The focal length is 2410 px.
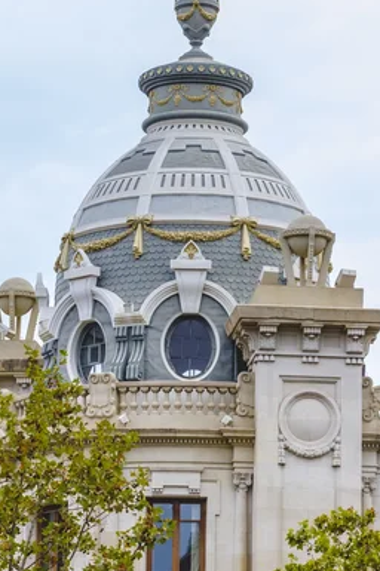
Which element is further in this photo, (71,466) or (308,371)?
(308,371)

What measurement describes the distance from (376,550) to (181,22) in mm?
24496

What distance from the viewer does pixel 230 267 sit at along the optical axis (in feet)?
209

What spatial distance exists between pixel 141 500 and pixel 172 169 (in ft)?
61.1

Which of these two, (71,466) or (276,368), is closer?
(71,466)

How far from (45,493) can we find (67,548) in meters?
1.20

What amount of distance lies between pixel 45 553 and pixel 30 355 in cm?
444

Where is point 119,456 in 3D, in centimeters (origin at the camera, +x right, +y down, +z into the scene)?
(-143, 347, 4907)

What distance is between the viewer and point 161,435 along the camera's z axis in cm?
5845

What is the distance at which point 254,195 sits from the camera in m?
65.7

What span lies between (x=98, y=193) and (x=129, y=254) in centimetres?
306

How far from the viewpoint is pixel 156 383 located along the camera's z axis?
194 ft

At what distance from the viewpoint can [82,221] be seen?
6623 cm

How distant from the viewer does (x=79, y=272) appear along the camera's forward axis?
209 feet

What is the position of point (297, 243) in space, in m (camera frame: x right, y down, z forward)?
(2.68, -1.03, 60.01)

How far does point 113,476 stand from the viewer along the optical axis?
4880cm

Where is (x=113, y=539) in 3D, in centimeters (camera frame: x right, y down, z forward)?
(-184, 612, 5818)

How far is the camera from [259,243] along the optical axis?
64567 millimetres

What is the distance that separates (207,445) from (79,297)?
702cm

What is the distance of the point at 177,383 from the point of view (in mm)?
59263
